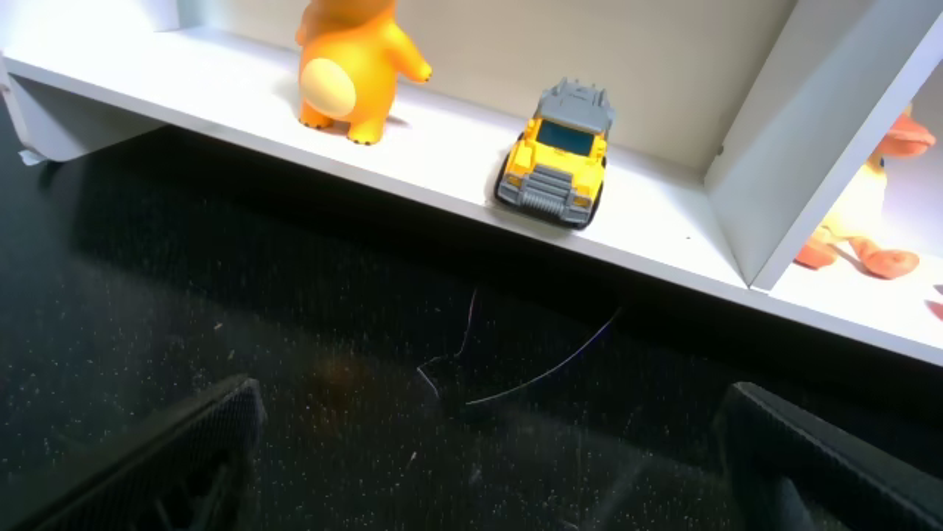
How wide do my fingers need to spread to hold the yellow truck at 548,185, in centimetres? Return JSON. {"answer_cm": 5.2}
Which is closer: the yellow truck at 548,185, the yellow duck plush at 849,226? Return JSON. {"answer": "yellow truck"}
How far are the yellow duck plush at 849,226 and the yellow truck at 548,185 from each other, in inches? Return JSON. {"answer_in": 8.8}
